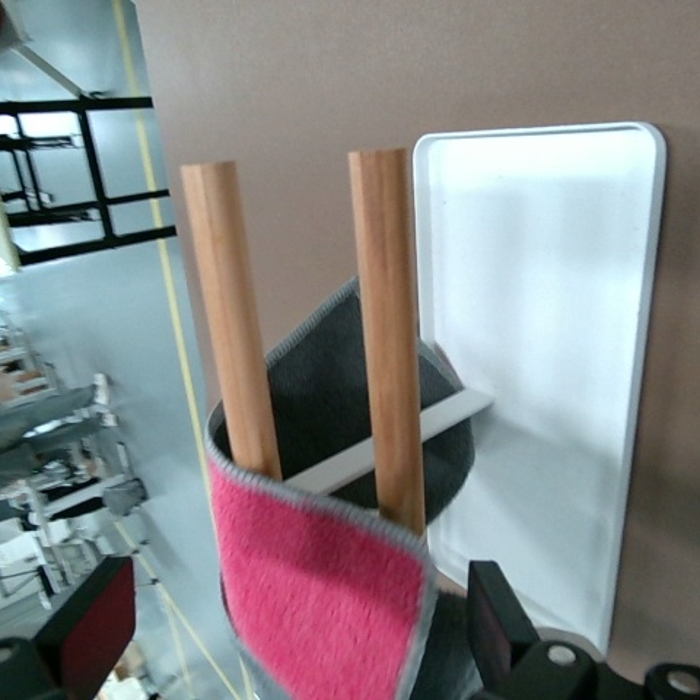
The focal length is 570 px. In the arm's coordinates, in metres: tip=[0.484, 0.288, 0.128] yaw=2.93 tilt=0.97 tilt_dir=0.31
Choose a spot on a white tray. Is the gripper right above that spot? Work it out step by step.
White tray: at (535, 219)
Where the gripper would land: (333, 550)
Error right in the picture ≈ -0.028 m (measured in the arm's xy plane; from this camera angle, the point appears right of the landing spot)
Error up in the picture ≈ 0.072 m
Picture right, in the arm's axes = (cos(yaw), sin(yaw)) = (cos(2.93), sin(2.93)) = (-0.978, 0.210)
Picture up, in the arm's axes = (-sin(yaw), cos(yaw)) = (-0.210, -0.978)
Move = error right × picture right + error up × picture up = -0.028 × (-0.978, 0.210) + 0.072 × (-0.210, -0.978) = (0.012, -0.076) m
New position = tip + move = (0.484, 0.288) + (0.012, -0.076) = (0.496, 0.212) m
Length of the move = √(0.012² + (-0.076)²) = 0.077 m
Lined up (within 0.02 m)? 0.077 ≥ 0.02, so no
